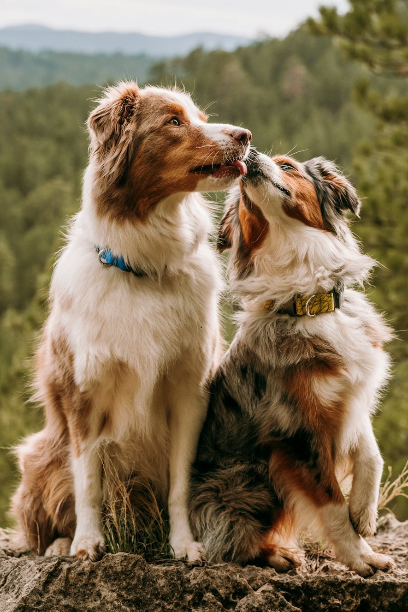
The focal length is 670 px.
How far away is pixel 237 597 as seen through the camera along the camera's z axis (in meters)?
3.17

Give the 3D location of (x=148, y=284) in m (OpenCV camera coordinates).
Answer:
(-0.28, -0.11, 3.34)

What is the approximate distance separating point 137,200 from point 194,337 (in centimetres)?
73

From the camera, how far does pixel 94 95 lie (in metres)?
3.61

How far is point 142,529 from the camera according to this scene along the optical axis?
355cm

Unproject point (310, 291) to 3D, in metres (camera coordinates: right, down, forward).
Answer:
(0.56, -0.07, 3.48)

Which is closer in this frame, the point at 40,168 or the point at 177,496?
the point at 177,496

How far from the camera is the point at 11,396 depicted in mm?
18448

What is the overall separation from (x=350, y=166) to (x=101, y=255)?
24.0 feet

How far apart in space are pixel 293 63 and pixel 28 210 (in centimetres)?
2803

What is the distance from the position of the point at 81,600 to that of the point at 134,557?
0.30m

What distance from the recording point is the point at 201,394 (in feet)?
11.4

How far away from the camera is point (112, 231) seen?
10.8 feet

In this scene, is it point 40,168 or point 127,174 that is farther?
point 40,168

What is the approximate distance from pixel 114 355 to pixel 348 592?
1.59 metres

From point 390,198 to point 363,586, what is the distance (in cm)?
724

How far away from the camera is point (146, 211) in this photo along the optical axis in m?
3.26

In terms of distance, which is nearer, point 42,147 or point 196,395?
point 196,395

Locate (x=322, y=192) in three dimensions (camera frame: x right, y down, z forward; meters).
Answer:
(0.65, -0.62, 3.64)

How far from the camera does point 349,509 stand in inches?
134

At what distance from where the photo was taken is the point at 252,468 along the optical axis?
3.45 meters
